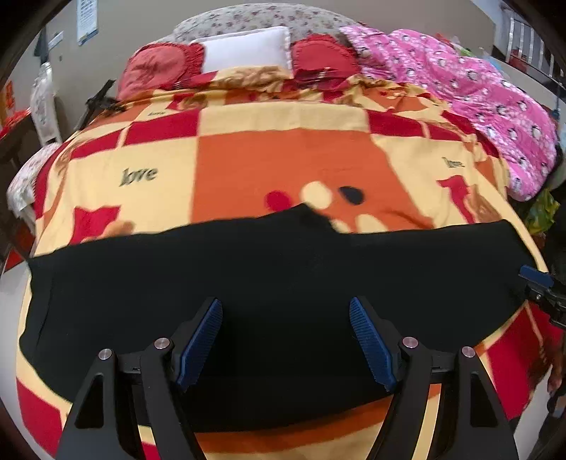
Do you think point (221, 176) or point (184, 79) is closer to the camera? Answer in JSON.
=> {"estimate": "point (221, 176)"}
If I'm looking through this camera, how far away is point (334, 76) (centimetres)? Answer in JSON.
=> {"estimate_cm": 59.6}
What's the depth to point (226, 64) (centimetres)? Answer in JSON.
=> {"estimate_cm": 54.9}
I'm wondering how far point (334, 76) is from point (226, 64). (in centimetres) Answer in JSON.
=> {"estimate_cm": 37.4}
